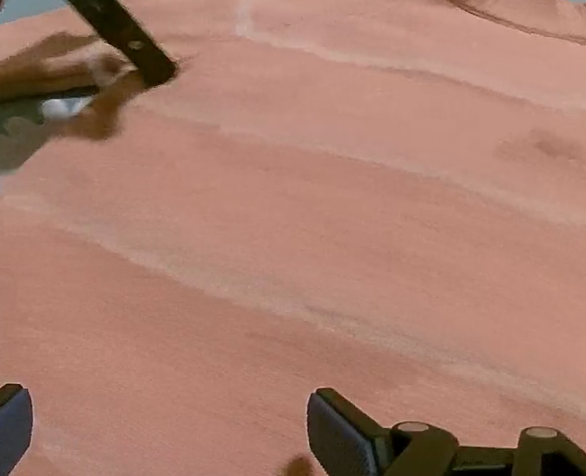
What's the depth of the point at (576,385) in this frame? 17.8 cm.
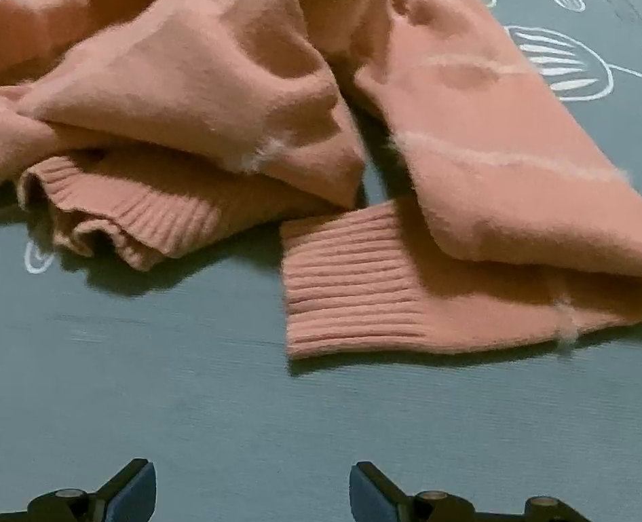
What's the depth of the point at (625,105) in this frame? 28.5 cm.
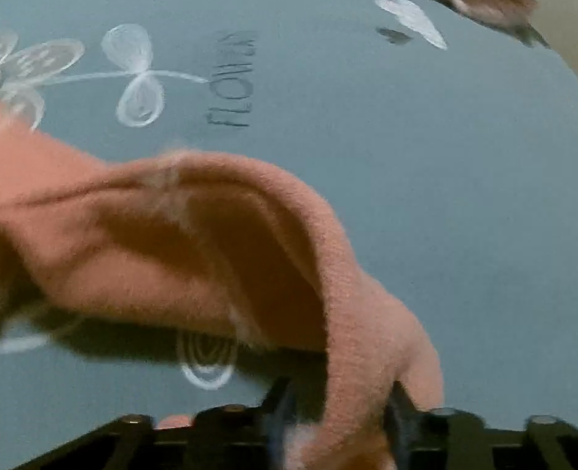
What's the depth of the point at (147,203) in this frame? 15.5 cm.
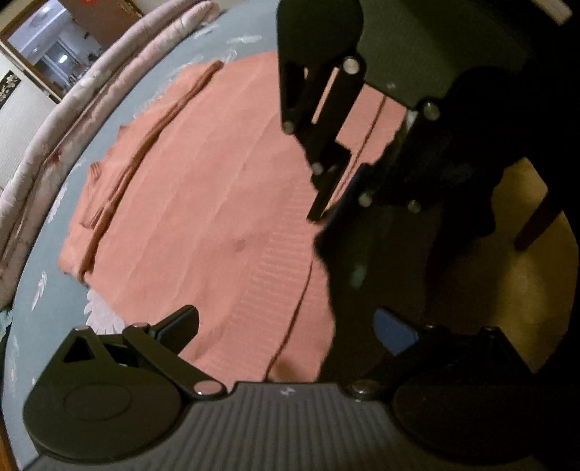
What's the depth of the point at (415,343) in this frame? 7.8 cm.
